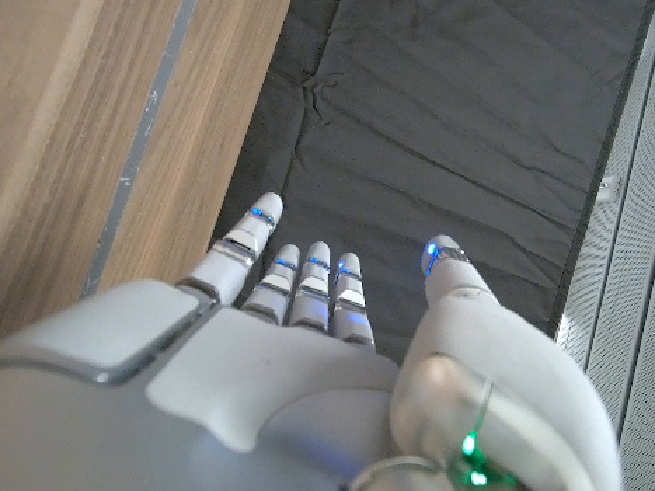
lens-to-point at [617, 263] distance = 50.5 in.
distance from camera to the point at [87, 227] = 9.1 in.
the point at [198, 38] range from camera = 11.5 in.
the point at [449, 25] distance from the point at [87, 227] = 31.1 in.
the point at [76, 82] camera depth = 7.4 in.
the point at [204, 229] range from camera = 18.1 in.
line length the point at [198, 38] to the point at [204, 229] = 9.0 in.
nearer item, the point at [449, 25] vs the point at [626, 239] = The point at [449, 25].
